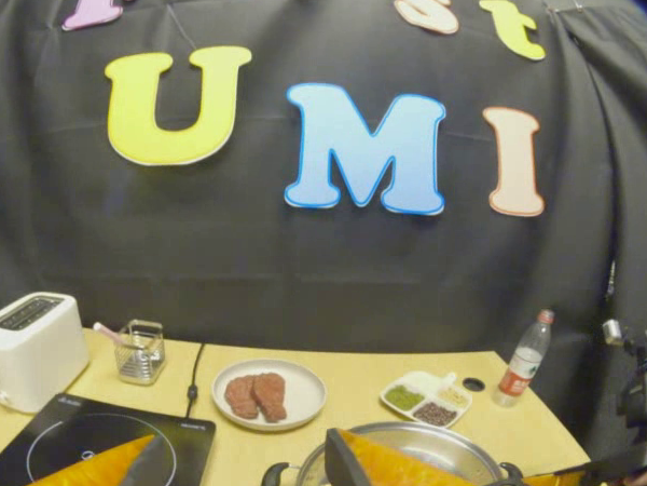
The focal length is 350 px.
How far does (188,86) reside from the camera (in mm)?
665

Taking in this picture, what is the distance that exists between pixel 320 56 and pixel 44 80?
0.712 meters

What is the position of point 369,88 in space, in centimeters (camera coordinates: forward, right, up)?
(72.6, 12.4, 40.5)

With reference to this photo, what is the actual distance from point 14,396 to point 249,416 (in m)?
0.426

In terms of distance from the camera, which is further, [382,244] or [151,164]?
[382,244]

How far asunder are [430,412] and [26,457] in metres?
0.687

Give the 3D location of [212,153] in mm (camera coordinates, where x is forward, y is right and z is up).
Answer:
(708, -233, 227)

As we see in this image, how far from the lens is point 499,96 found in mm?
771

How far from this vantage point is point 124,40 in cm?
61.0

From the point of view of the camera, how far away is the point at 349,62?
707 millimetres

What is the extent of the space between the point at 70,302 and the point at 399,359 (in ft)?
2.543

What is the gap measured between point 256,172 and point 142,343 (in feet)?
1.580

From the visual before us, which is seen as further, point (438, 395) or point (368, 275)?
point (368, 275)

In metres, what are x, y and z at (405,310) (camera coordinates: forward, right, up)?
(0.850, 0.216, -0.188)

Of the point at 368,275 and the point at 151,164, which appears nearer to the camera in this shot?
the point at 151,164

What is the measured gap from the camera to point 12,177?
624 millimetres

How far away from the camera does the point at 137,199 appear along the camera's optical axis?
27.69 inches

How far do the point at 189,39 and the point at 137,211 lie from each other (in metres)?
0.495

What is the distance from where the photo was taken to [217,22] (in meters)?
0.640

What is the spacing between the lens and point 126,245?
0.721 meters

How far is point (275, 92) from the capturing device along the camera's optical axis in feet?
2.295
